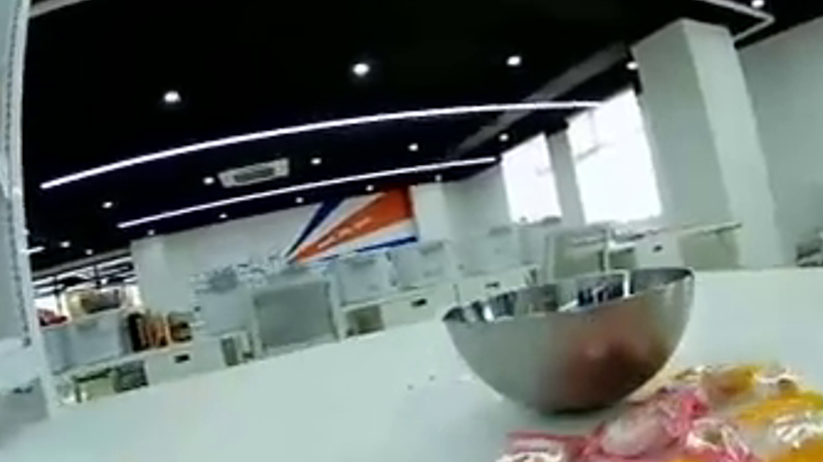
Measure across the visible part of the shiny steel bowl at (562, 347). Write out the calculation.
Physical size ~ 15.1 cm
Edge pixels: (467, 363), (682, 327)
Size in pixels = sqrt((682 - 467)**2 + (363 - 327)**2) = 218 px
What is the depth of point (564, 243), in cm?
291.3
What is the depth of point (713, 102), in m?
3.866
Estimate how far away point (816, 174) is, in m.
4.135
